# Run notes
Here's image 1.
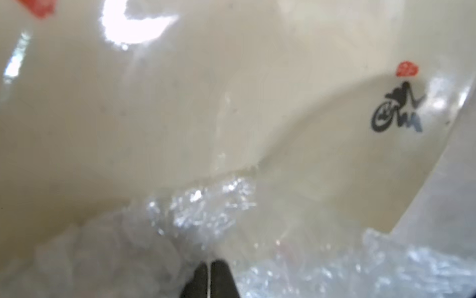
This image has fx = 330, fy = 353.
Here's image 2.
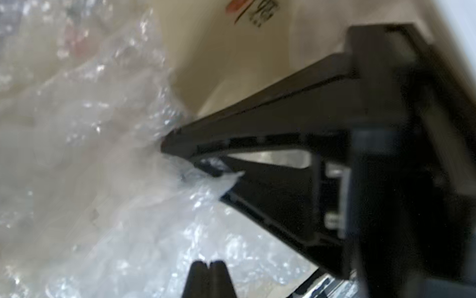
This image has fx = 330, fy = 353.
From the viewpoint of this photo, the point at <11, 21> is 9.7 cm away.
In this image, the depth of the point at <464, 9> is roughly 7.6 cm.
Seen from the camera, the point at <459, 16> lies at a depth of 7.7 cm.
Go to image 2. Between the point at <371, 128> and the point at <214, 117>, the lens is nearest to the point at <371, 128>.
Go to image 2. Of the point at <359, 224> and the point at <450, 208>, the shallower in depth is the point at <450, 208>.
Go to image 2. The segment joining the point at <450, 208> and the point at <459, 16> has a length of 4.1 cm.
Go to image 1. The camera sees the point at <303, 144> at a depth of 11.7 cm.
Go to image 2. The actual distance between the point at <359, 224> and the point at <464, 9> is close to 6.3 cm.
